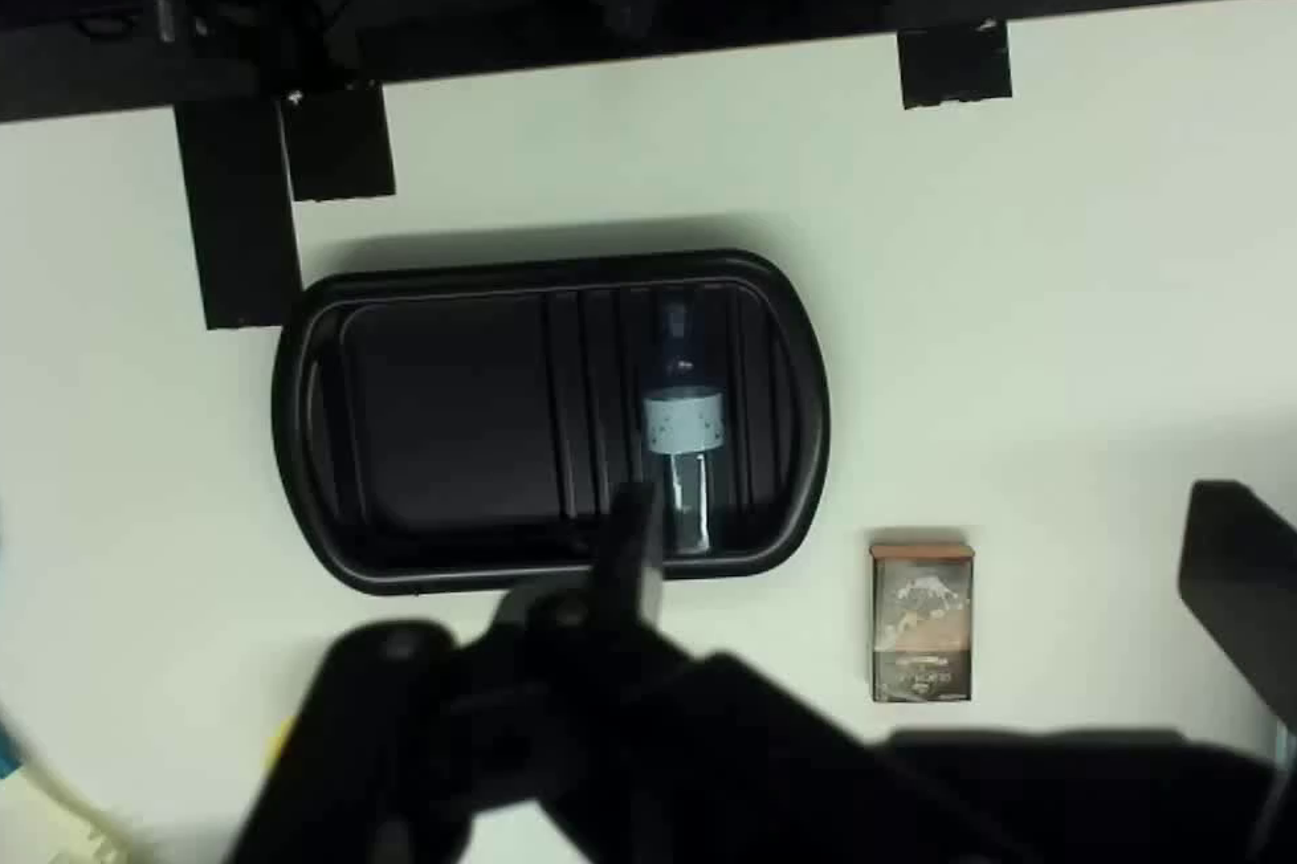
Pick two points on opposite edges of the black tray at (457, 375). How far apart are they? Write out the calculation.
Physical span ≈ 25.9 cm
Edges: (274, 442), (828, 406)
Span in the image = √((828 − 274)² + (442 − 406)²) = 555 px
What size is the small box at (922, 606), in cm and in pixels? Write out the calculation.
Physical span ≈ 8.0 cm
Edges: (922, 543), (922, 701)
Span in the image = 701 − 543 = 158 px
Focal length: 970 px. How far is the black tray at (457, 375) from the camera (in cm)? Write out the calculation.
Distance = focal length × physical span / span in the image = 970 × 25.9 / 555 = 45.3 cm
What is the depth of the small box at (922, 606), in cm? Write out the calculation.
Distance = focal length × physical span / span in the image = 970 × 8.0 / 158 = 49.1 cm
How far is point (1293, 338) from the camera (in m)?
0.458
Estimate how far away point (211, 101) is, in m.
0.453
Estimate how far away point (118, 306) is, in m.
0.471
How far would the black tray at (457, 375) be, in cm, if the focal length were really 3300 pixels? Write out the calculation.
Distance = focal length × physical span / span in the image = 3300 × 25.9 / 555 = 154.0 cm
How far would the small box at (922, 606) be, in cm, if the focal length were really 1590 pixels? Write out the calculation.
Distance = focal length × physical span / span in the image = 1590 × 8.0 / 158 = 80.5 cm
